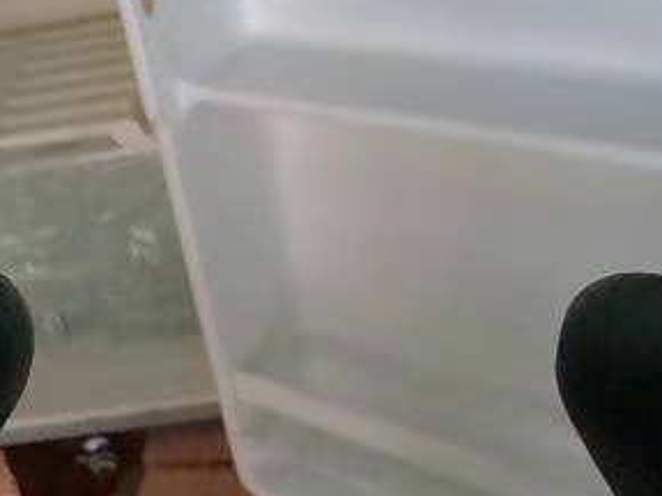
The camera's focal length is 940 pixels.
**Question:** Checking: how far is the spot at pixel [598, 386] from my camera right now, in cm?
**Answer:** 9.8

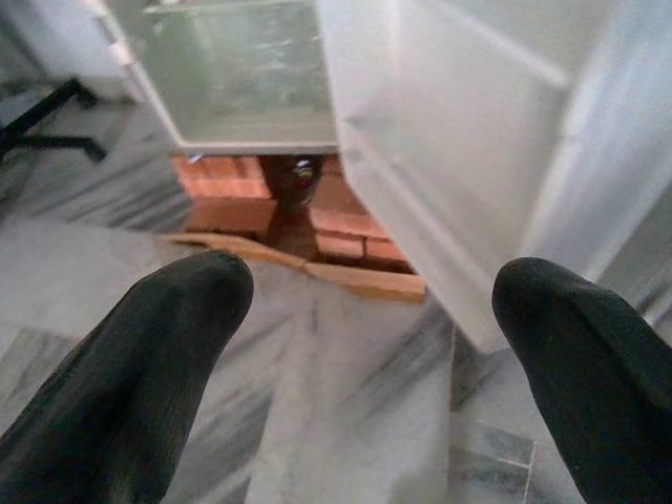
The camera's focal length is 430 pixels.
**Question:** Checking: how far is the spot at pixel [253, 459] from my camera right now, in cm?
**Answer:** 72.0

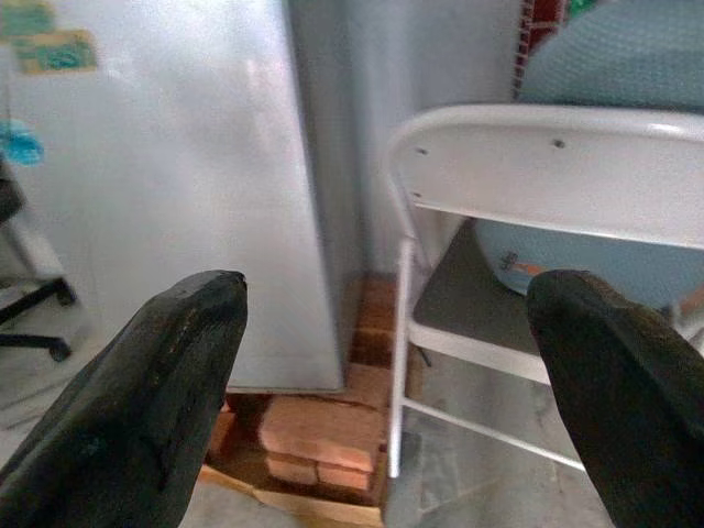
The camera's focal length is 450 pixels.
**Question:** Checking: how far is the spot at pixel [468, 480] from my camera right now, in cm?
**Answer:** 84.3

